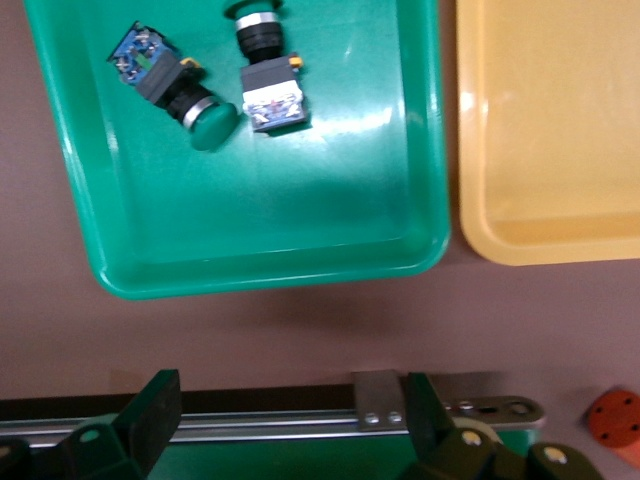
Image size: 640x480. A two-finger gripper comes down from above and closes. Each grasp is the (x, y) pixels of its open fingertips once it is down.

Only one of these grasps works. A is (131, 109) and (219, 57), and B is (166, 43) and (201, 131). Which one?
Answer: A

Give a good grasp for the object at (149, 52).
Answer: [[156, 121], [213, 53]]

